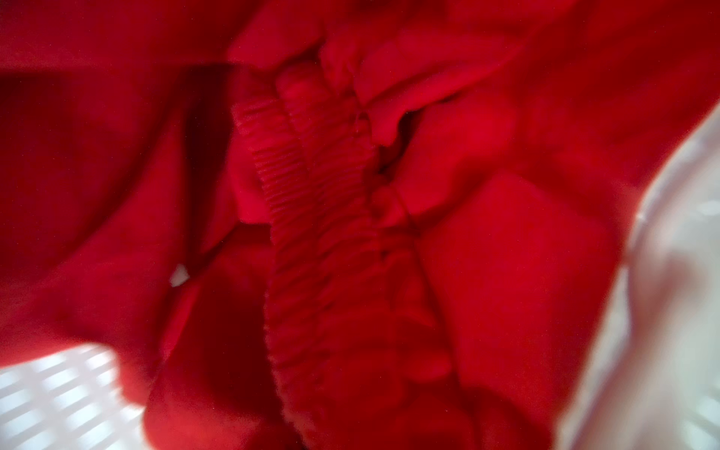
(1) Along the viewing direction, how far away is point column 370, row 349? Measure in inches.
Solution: 2.8 in
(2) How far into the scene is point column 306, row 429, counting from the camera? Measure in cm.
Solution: 6.6 cm
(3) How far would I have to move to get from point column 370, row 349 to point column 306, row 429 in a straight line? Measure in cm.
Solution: 2.4 cm
